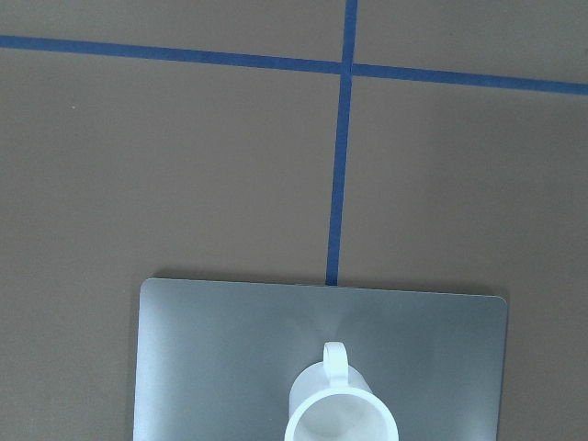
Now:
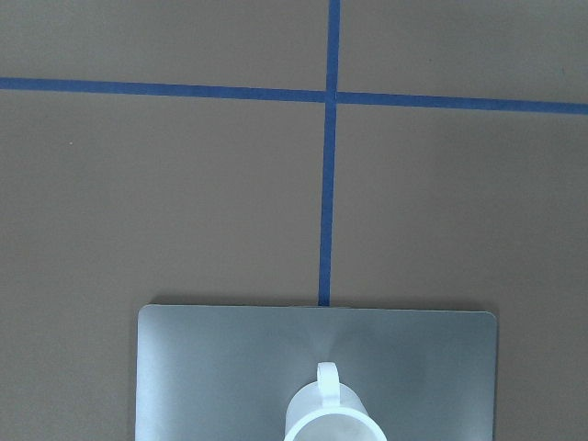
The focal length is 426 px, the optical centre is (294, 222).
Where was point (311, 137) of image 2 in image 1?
[325, 110]
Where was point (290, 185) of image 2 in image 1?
[301, 159]
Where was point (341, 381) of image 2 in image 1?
[348, 362]
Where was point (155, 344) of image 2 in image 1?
[157, 319]
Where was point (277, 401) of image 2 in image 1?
[281, 380]
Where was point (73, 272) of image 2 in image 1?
[73, 242]
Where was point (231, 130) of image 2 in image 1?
[241, 100]
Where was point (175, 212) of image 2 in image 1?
[180, 184]
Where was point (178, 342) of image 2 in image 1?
[181, 317]
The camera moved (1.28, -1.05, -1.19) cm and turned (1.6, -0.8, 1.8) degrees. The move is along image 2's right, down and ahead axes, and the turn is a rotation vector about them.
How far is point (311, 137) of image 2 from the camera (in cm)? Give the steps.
Match in image 1: (325, 110)
Lens distortion: small
With the camera's turn undone = (325, 110) rotated by (-1.6, 0.8, -1.8) degrees = (327, 122)
Shift in x = 327 - 311 = 16 px
Pixels from centre = 327 - 294 = 33 px
Depth = (focal length * move right - pixels from centre * move ahead) / shift = (426 * 1.28 - 33 * (-1.19)) / 16 = (545.28 - (-39.27)) / 16 = 584.55 / 16 = 36.5 cm
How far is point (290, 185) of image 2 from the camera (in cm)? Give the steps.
Match in image 1: (301, 159)
Lens distortion: small
With the camera's turn undone = (301, 159) rotated by (-1.6, 0.8, -1.8) degrees = (305, 171)
Shift in x = 305 - 290 = 15 px
Pixels from centre = 305 - 294 = 11 px
Depth = (focal length * move right - pixels from centre * move ahead) / shift = (426 * 1.28 - 11 * (-1.19)) / 15 = (545.28 - (-13.09)) / 15 = 558.37 / 15 = 37.2 cm
